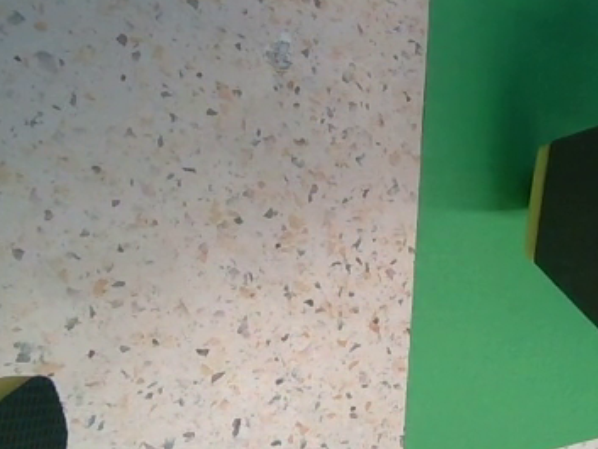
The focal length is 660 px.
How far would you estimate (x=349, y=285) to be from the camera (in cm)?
18.6

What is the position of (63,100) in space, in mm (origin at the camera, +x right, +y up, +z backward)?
(-51, 27, -146)

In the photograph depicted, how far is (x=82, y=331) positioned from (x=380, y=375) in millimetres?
84

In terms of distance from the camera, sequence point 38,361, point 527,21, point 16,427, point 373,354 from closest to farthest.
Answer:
point 16,427 → point 38,361 → point 373,354 → point 527,21

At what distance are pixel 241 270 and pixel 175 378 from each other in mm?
30

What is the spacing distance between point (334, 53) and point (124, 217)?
71 millimetres

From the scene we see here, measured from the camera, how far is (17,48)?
0.464 ft

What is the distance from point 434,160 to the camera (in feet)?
0.653

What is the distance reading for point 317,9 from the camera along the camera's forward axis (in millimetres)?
176

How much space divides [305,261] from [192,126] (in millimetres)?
47

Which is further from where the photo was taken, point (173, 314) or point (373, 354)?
point (373, 354)

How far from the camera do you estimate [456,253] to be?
0.205m

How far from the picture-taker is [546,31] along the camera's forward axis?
0.221m

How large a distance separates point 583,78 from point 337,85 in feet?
0.359

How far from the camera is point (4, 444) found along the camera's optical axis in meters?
0.087

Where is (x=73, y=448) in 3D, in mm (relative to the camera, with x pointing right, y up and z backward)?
(-48, -48, -153)

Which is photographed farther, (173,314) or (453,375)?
(453,375)

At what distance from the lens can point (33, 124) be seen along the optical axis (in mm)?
144

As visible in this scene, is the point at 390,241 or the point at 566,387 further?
the point at 566,387

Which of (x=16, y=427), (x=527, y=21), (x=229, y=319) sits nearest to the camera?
(x=16, y=427)

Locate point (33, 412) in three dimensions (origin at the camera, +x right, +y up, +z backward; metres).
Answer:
(-0.035, -0.025, -0.093)

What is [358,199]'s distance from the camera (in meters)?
0.186

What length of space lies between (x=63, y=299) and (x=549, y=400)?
0.168 m
